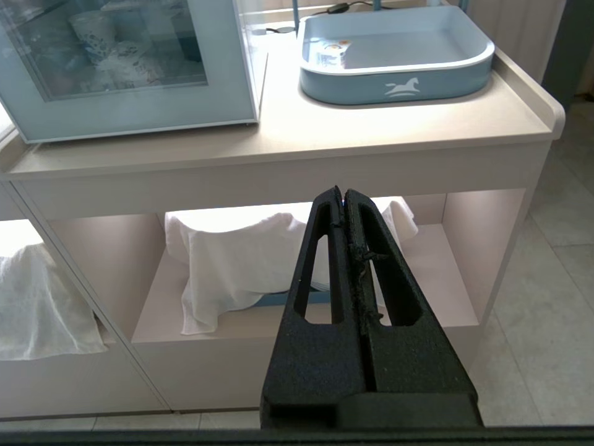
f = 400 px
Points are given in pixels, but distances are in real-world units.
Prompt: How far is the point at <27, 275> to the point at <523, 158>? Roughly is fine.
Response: 104 cm or so.

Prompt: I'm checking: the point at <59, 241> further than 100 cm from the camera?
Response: No.

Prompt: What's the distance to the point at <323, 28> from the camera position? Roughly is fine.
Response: I'd say 90 cm.

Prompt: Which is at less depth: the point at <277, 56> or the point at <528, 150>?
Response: The point at <528, 150>, it seems.

